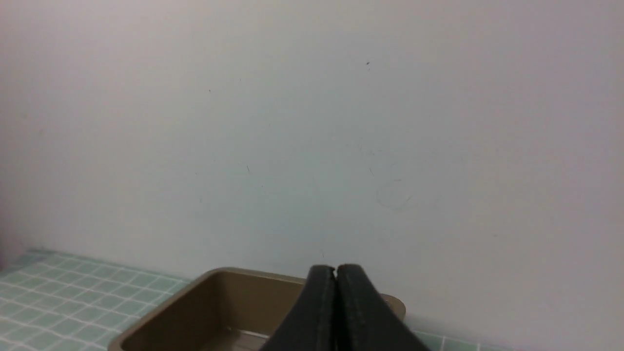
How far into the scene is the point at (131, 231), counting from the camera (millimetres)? 864mm
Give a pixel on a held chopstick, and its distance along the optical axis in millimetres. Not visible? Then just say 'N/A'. N/A
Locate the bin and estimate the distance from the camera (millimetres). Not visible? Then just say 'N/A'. (194, 302), 640mm
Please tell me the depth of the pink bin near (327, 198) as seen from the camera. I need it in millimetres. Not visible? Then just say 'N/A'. N/A
